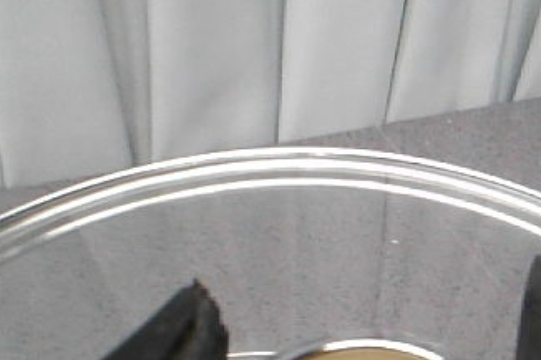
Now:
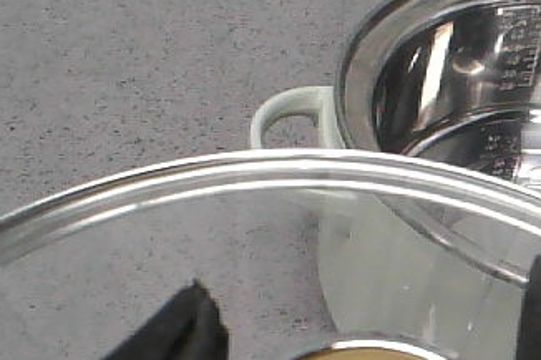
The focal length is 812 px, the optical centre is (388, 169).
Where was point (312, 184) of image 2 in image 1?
moved
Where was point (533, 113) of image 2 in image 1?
out of view
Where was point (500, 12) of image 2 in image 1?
out of view
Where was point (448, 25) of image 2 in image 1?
out of view
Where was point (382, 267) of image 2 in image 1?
out of view
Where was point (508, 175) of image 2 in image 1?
out of view
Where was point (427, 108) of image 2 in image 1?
out of view
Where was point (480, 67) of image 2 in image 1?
out of view
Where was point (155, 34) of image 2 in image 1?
out of view
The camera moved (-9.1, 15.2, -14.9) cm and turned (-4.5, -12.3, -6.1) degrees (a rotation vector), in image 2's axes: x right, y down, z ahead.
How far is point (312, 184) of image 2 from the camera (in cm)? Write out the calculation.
In image 1: it moved, so can't triangulate
Depth by eye ≈ 19.7 cm
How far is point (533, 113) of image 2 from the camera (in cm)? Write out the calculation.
In image 1: out of view, so can't triangulate
Depth by eye ≈ 46.8 cm
